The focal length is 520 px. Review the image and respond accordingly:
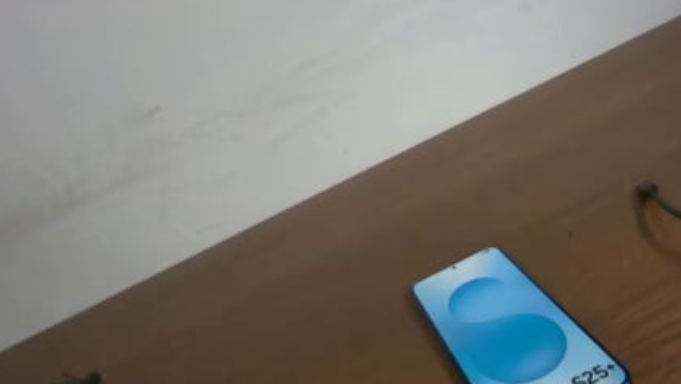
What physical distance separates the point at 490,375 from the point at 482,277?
0.091m

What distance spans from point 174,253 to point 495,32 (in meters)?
0.467

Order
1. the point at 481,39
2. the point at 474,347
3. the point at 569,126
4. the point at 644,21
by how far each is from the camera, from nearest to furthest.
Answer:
the point at 474,347
the point at 569,126
the point at 481,39
the point at 644,21

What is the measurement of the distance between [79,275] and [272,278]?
260mm

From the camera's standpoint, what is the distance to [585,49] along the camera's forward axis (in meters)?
0.668

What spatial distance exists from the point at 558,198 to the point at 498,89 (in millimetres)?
259

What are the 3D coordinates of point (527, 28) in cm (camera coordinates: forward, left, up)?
(64.1, -22.7, 19.8)

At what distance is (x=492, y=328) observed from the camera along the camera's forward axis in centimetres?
32.7

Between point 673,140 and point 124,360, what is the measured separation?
21.08 inches

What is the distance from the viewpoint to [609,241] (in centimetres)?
36.5

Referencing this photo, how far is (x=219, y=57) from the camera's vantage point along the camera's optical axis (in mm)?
572

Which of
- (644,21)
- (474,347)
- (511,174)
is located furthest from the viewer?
(644,21)

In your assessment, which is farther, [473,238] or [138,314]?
[138,314]

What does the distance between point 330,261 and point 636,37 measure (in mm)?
506

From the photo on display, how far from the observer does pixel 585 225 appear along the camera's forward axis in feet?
1.281

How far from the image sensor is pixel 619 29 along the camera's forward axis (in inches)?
26.38

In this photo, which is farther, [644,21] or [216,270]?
[644,21]

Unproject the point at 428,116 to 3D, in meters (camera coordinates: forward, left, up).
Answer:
(0.649, -0.108, 0.092)

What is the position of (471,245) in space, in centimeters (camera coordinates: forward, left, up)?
(42.8, -10.8, -4.4)

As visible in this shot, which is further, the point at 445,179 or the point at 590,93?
the point at 590,93

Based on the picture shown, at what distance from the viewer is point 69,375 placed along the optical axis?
50.6 centimetres

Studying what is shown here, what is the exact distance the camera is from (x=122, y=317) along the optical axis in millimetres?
566

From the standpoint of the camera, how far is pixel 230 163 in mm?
611
